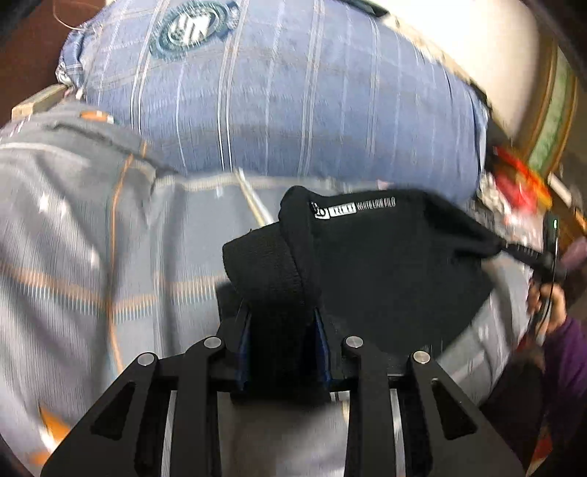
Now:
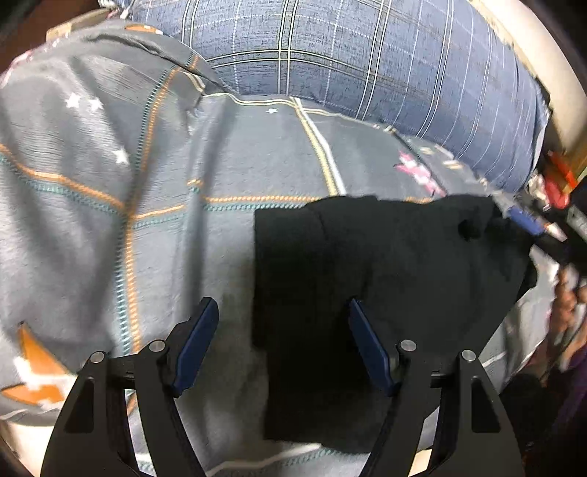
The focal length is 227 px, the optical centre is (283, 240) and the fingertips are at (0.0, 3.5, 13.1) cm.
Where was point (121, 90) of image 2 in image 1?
[83, 191]
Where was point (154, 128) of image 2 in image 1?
[116, 227]
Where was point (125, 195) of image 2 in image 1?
[102, 293]
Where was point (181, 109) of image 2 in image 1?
[137, 203]
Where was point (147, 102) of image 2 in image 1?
[107, 200]
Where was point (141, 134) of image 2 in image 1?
[106, 234]
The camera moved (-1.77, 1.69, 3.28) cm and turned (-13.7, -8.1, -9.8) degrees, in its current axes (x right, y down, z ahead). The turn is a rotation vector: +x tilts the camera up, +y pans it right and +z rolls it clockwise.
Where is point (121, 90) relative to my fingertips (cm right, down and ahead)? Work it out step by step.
Match in image 1: (83, 191)
Lens distortion: too large to triangulate
Depth by eye ~ 13.7 cm
Right of the camera ~ -15.5 cm
Down from the camera ~ -14.4 cm
Offset = (right, down, depth) - fingertips = (-15.5, -14.4, 13.7) - (0.0, 3.5, 13.1) = (-15.5, -17.9, 0.6) cm
If I closed now, would that point be between the fingertips? no
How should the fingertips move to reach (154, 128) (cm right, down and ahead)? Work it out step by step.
Match in image 1: (116, 227)
Lens distortion: too large to triangulate
Depth by eye ~ 18.0 cm
Right of the camera ~ -13.0 cm
Down from the camera ~ -11.3 cm
Offset = (right, down, depth) - fingertips = (-13.0, -11.3, 18.0) - (0.0, 3.5, 13.1) = (-13.0, -14.8, 4.9) cm
If I closed now, would that point be between the fingertips? no
